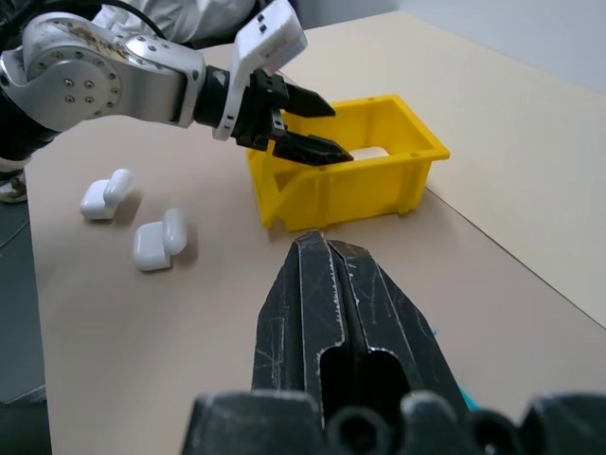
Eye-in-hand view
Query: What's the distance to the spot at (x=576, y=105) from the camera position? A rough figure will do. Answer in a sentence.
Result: The camera sees the spot at (x=576, y=105) at a depth of 0.53 meters.
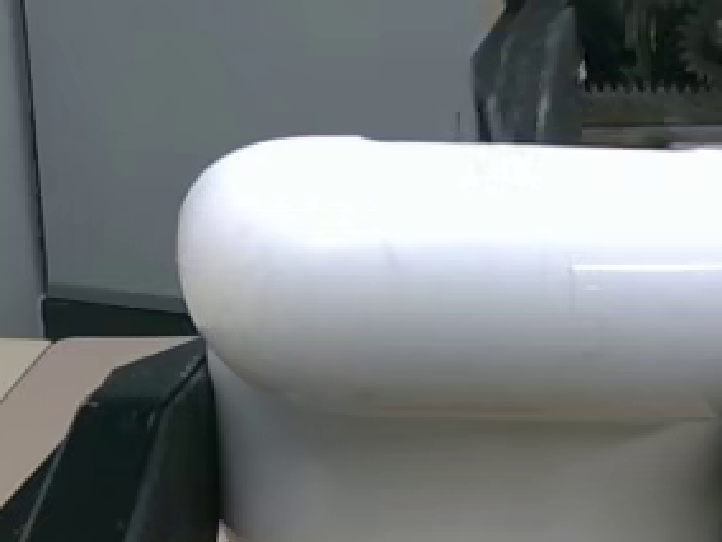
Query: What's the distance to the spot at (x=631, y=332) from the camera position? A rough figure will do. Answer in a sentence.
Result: The camera sees the spot at (x=631, y=332) at a depth of 0.07 meters.
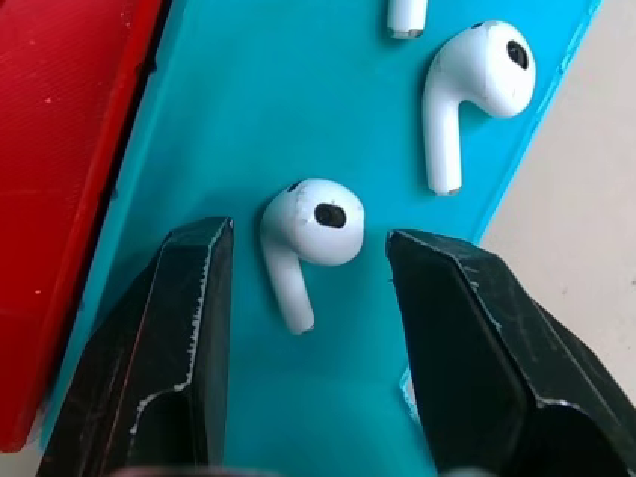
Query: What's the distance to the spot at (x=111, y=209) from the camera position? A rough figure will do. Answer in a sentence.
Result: The camera sees the spot at (x=111, y=209) at a depth of 0.07 meters.
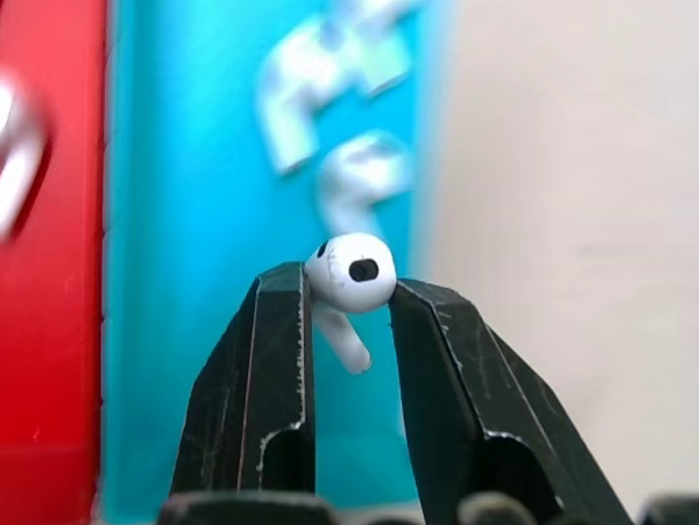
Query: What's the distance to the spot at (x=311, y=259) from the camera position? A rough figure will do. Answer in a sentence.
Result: The camera sees the spot at (x=311, y=259) at a depth of 0.10 meters.
